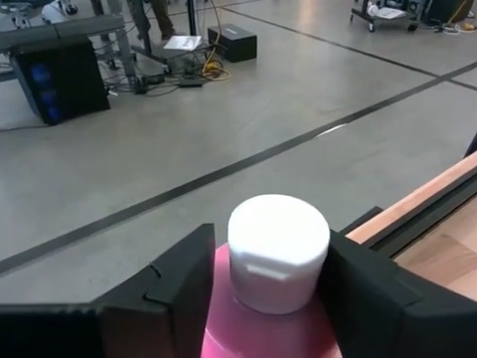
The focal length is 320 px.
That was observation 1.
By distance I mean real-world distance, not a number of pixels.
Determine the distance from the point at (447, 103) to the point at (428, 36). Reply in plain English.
The point at (428, 36) lies at a distance from the point at (447, 103) of about 1.55 m.

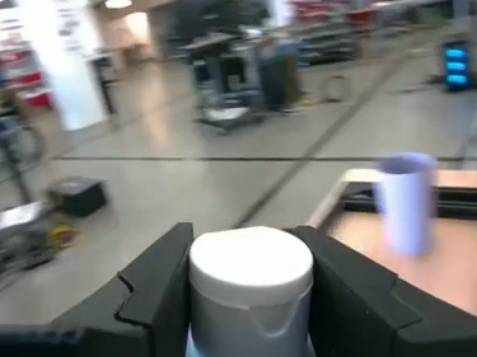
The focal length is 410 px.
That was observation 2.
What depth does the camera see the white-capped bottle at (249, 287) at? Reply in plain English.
The range from the camera to the white-capped bottle at (249, 287) is 0.08 m.

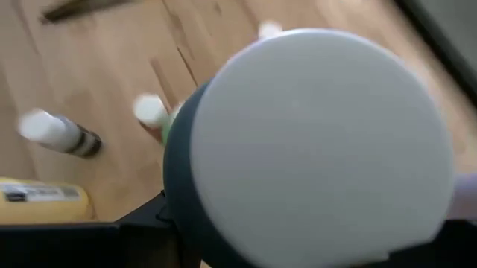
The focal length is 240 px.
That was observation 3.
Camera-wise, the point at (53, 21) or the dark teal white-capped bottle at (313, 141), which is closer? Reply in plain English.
Between the point at (53, 21) and the dark teal white-capped bottle at (313, 141), the lens is nearest to the dark teal white-capped bottle at (313, 141).

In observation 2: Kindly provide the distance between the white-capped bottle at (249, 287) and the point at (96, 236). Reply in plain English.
The straight-line distance between the white-capped bottle at (249, 287) and the point at (96, 236) is 2.89 m.

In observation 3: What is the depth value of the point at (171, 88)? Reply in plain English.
The depth at the point at (171, 88) is 0.33 m.

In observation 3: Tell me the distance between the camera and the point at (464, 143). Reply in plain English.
The depth at the point at (464, 143) is 0.35 m.

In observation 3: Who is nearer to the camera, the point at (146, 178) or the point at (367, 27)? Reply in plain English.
For the point at (146, 178) versus the point at (367, 27), closer to the camera is the point at (146, 178).

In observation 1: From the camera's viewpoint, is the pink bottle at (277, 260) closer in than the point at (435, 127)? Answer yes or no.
yes

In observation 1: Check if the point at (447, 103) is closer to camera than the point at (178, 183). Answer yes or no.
no

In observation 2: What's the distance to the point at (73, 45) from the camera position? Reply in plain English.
From where the picture was taken, the point at (73, 45) is about 5.37 m away.

